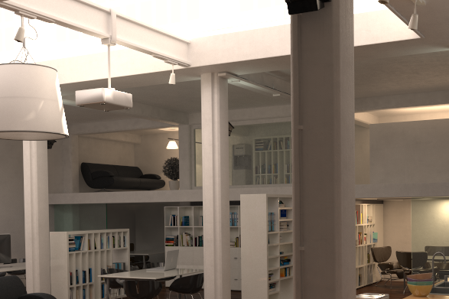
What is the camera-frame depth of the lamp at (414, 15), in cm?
846.4
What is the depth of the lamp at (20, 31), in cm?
888.6
